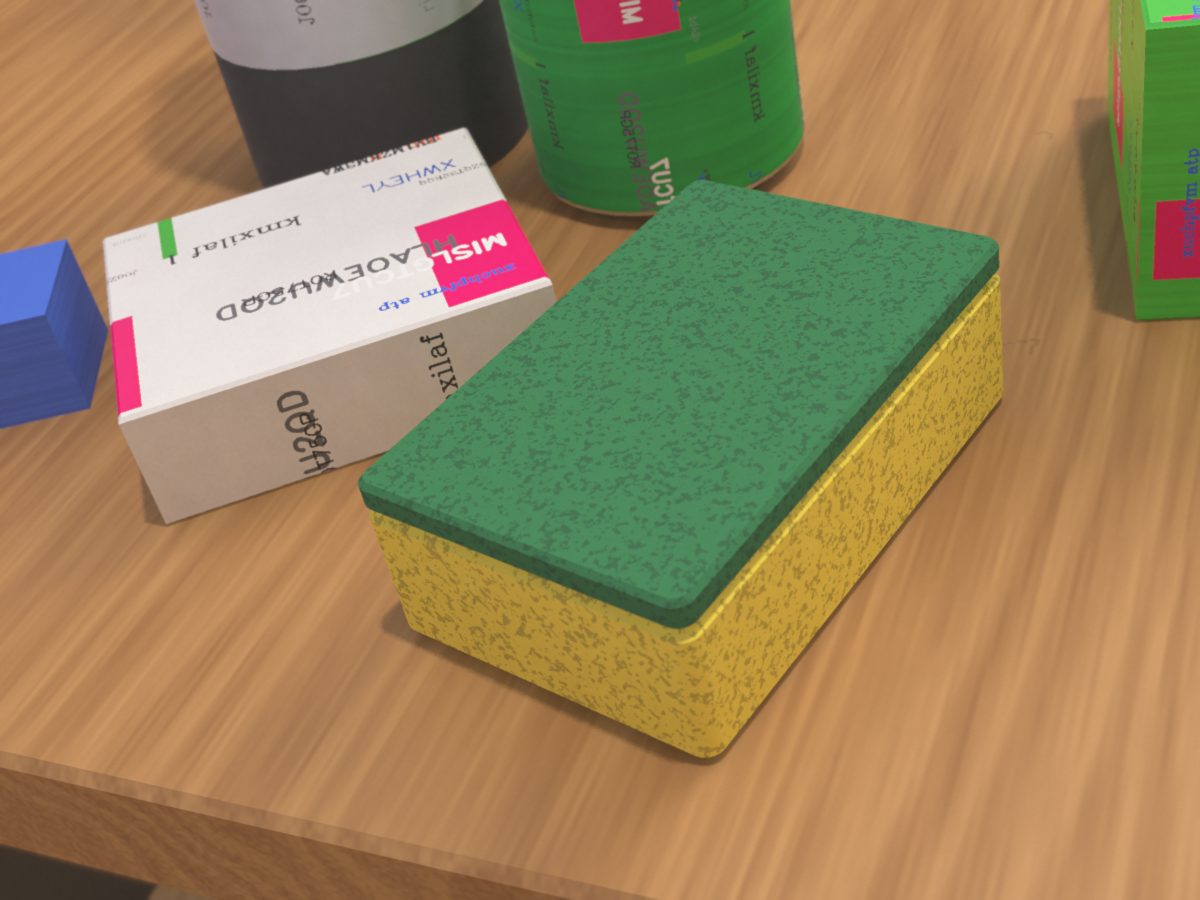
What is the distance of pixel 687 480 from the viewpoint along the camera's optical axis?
23.9cm

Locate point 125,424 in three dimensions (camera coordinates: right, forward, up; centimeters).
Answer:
(-8.9, 29.7, 0.5)

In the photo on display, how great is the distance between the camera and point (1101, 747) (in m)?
0.230

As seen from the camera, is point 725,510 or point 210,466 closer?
point 725,510

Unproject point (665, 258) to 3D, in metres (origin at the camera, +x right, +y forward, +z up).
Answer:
(0.012, 0.290, 0.035)

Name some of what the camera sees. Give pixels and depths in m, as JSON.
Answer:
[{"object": "box", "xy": [312, 319], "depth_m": 0.311}]

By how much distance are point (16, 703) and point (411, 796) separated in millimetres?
82

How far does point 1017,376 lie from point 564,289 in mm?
105

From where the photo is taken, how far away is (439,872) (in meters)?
0.238

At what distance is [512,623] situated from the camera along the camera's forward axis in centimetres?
25.0

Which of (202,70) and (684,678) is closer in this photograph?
(684,678)

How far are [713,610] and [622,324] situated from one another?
0.220 ft

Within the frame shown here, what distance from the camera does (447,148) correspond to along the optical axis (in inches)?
14.11

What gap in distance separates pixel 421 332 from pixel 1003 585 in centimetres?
11.9

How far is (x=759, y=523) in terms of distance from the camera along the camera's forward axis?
0.230 m

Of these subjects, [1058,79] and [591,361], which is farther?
[1058,79]

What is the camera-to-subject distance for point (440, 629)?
267 millimetres

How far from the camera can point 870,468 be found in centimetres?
25.6
